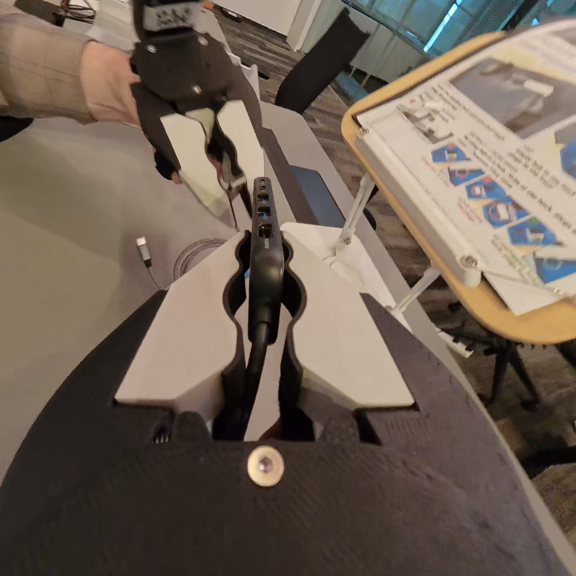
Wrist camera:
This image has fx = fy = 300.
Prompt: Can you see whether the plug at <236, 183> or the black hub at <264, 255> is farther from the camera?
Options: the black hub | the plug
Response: the plug

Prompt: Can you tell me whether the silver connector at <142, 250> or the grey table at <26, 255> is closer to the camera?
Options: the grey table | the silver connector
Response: the grey table

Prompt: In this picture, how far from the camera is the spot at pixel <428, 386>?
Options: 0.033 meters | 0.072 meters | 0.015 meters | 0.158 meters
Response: 0.072 meters

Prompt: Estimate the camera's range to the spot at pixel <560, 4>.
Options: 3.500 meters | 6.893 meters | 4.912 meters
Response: 3.500 meters

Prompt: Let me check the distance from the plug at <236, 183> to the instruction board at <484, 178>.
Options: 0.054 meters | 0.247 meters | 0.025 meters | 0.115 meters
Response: 0.247 meters

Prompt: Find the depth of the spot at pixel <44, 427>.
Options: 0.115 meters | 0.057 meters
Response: 0.057 meters

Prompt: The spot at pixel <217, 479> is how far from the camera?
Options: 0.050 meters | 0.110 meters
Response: 0.050 meters

